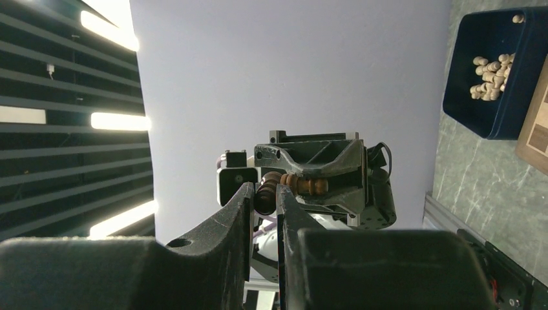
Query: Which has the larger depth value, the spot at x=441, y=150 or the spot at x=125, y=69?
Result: the spot at x=125, y=69
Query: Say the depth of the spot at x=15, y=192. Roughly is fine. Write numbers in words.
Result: one hundred seventy-seven centimetres
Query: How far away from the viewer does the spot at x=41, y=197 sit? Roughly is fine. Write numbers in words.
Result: one hundred ninety-two centimetres
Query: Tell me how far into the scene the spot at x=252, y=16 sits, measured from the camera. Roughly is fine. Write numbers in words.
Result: seventy-six centimetres
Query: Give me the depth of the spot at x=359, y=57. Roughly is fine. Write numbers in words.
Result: seventy-four centimetres
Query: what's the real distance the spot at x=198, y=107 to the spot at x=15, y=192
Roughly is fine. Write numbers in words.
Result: one hundred seventy-six centimetres
